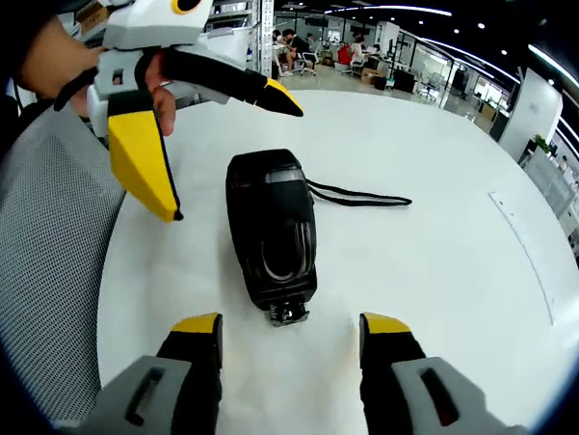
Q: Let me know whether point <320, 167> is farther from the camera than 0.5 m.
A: No
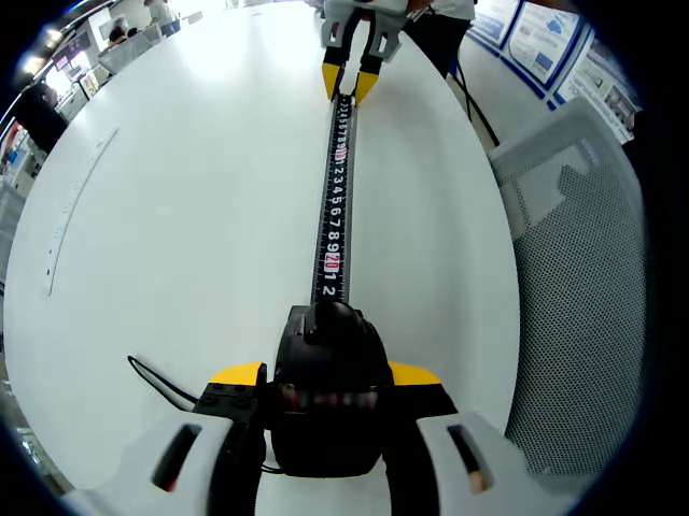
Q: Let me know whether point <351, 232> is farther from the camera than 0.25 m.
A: No
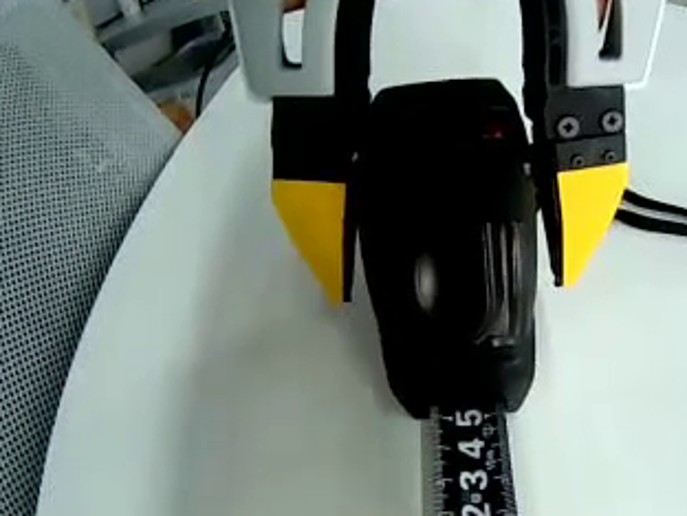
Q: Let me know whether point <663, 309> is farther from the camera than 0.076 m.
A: Yes
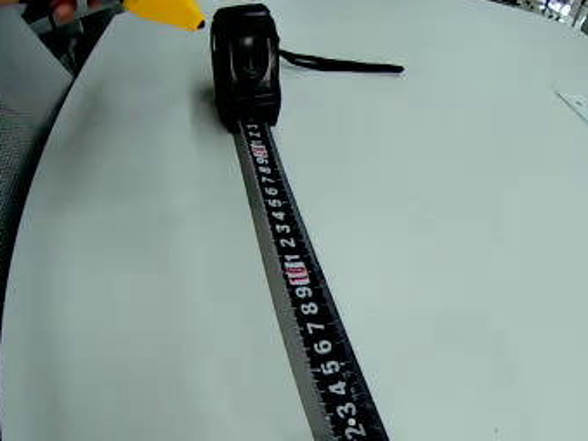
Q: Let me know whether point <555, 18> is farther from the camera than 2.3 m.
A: Yes
